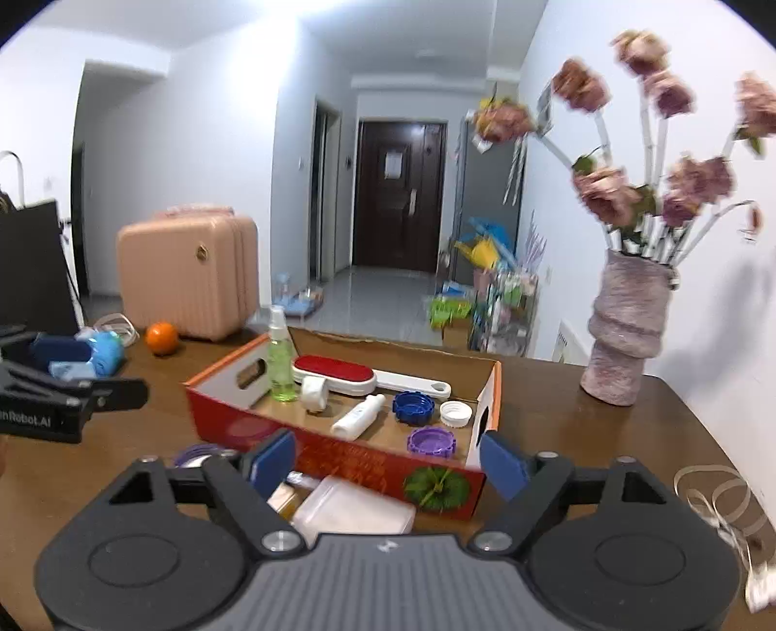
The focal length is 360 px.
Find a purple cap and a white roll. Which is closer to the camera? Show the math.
Purple cap: pixel (430, 442), depth ~ 38.3 cm
White roll: pixel (314, 393), depth ~ 43.2 cm
Compare the depths: 38.3 < 43.2
Answer: purple cap
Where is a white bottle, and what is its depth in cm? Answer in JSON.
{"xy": [357, 415], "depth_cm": 40.9}
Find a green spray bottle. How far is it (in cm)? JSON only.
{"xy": [280, 359], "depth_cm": 44.7}
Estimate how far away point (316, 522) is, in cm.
25.0
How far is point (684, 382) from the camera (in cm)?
52.8
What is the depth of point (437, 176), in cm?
427.1
